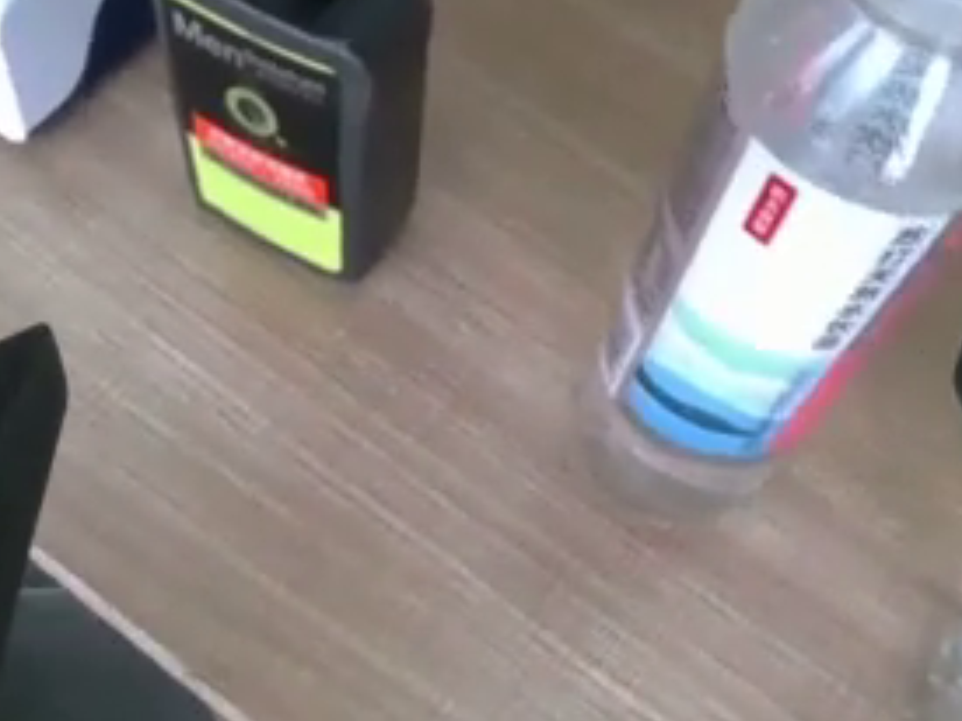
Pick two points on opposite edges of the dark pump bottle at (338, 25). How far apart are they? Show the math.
Physical size: about 7.0 cm
Edges: (169, 59), (433, 7)
Size in the image = sqrt((433 - 169)^2 + (59 - 7)^2) = 269 px
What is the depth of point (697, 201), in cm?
22.6
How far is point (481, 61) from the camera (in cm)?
38.9
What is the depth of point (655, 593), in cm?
32.0
